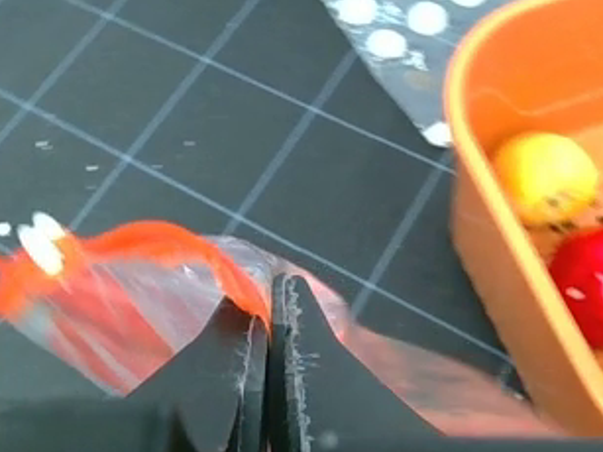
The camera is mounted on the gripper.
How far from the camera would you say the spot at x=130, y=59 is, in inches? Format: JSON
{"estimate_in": 25.0}
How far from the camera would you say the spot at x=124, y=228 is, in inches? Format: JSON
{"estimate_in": 22.4}
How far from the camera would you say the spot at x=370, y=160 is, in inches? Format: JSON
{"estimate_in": 22.8}
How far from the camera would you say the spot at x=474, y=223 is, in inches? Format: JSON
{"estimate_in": 17.0}
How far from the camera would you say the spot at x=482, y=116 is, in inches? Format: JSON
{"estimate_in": 18.3}
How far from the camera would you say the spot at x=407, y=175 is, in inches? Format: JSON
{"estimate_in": 22.5}
